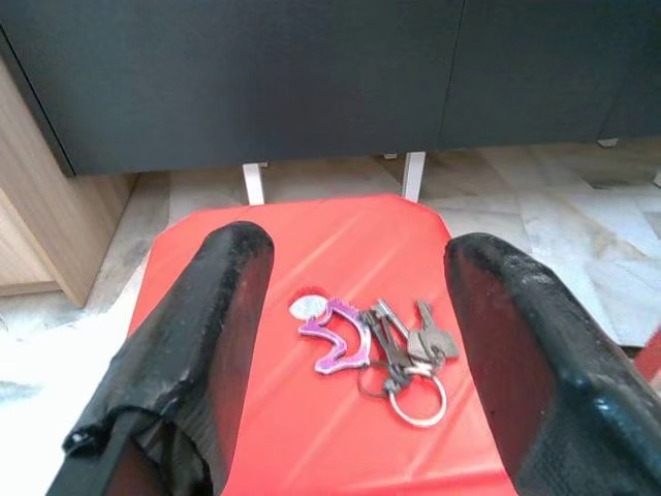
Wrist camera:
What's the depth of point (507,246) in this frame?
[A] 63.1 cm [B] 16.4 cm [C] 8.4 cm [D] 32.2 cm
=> [C]
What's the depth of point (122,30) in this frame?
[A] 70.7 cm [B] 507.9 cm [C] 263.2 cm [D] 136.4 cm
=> [A]
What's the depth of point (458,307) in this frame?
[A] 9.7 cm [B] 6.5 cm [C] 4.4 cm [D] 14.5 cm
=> [A]
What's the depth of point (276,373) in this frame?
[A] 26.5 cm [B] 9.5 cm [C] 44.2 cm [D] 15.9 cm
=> [A]
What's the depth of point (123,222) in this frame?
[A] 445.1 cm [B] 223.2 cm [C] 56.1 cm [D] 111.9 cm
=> [D]
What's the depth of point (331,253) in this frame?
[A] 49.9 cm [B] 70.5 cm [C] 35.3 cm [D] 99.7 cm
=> [C]
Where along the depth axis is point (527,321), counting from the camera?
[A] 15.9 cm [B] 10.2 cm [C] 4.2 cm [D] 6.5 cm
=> [D]
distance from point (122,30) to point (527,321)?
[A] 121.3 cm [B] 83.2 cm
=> [B]
